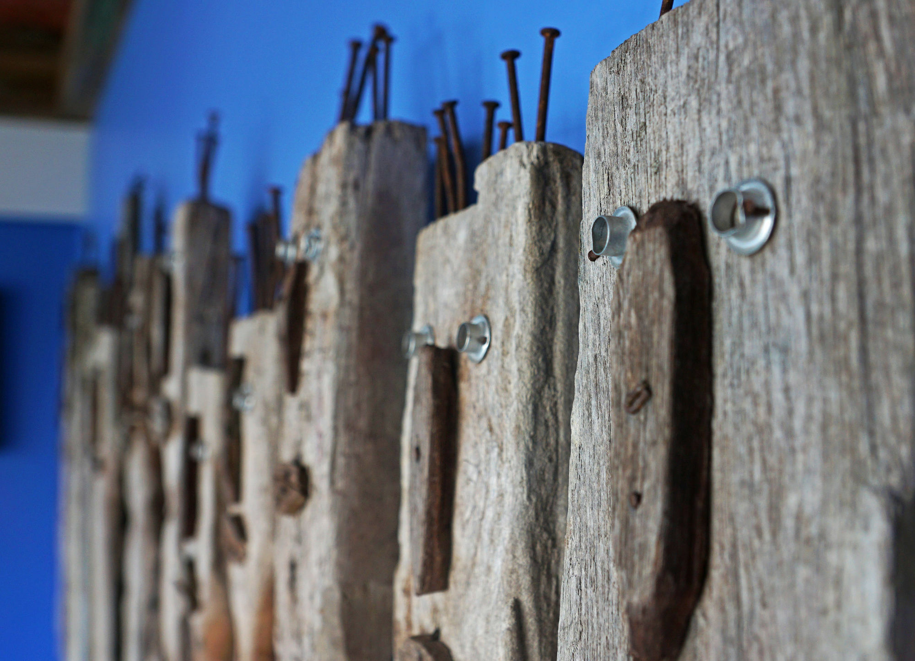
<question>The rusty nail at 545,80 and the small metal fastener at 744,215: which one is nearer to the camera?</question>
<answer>small metal fastener</answer>
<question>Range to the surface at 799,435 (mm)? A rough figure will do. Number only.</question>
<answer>360</answer>
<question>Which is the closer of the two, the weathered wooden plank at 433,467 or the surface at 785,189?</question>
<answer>surface at 785,189</answer>
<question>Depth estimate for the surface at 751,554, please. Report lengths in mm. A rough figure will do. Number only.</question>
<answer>369</answer>
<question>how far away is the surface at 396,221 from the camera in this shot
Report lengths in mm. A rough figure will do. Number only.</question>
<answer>618</answer>
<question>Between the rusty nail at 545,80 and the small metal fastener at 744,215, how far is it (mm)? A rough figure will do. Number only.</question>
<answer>145</answer>
